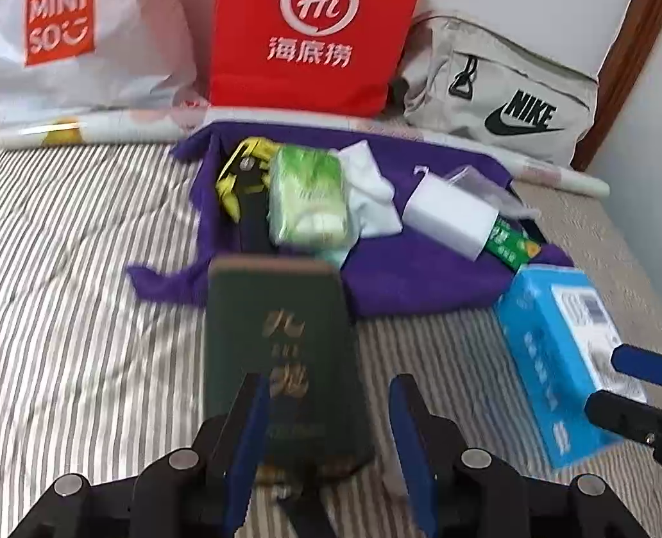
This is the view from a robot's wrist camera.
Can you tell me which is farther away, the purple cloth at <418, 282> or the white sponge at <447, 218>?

The white sponge.

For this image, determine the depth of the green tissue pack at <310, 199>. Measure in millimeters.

281 millimeters.

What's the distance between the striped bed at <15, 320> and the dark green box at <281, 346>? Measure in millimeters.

209 millimeters.

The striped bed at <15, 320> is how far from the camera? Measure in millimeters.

218 millimeters.

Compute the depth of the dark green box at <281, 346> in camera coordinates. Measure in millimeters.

190 millimeters.

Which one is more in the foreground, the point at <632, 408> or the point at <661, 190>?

The point at <632, 408>.

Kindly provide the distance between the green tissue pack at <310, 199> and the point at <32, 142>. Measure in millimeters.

328 millimeters.

